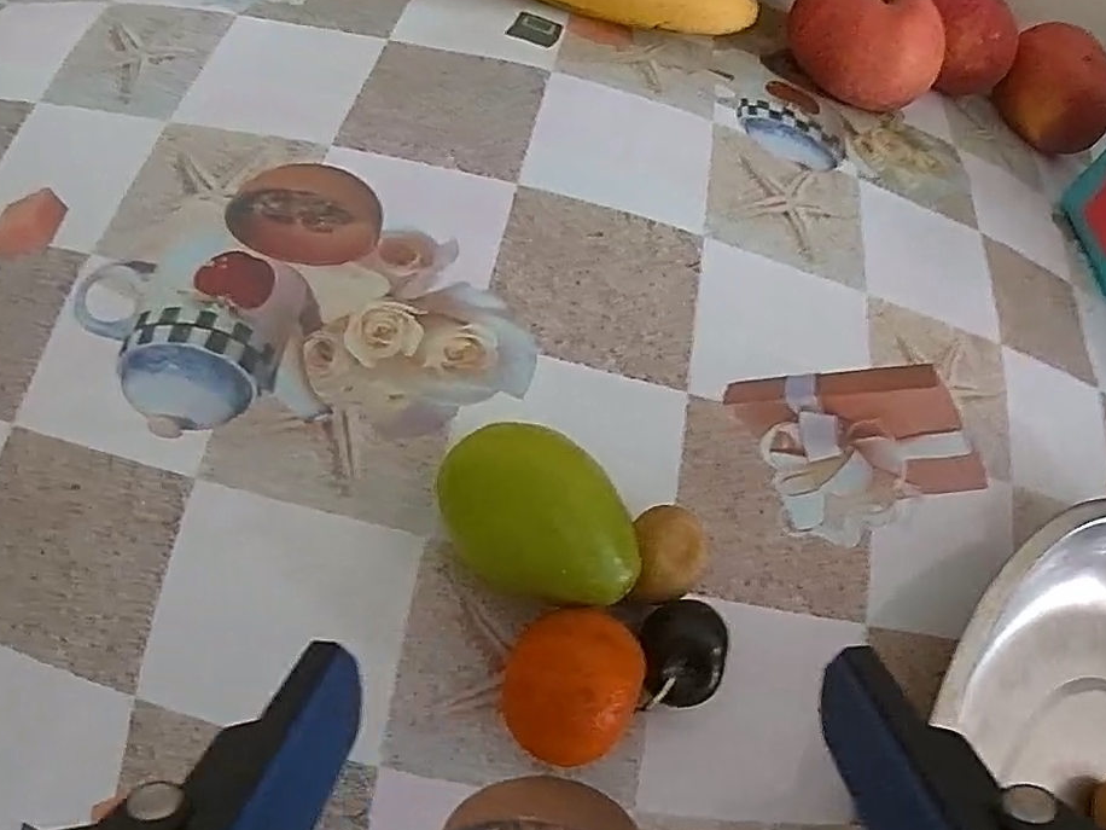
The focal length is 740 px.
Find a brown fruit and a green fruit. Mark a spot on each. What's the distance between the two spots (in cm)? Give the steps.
Brown fruit: at (675, 551), depth ≈ 18.3 cm
Green fruit: at (534, 514), depth ≈ 16.8 cm
Offset in the image plane ≈ 3.6 cm
Depth offset = 18.3 − 16.8 = 1.5 cm
Total distance = √(offset in the image plane² + depth offset²) = √(3.6² + 1.5²) = 3.9 cm
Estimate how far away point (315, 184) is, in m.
0.222
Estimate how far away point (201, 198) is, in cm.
21.2
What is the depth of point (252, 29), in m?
0.241
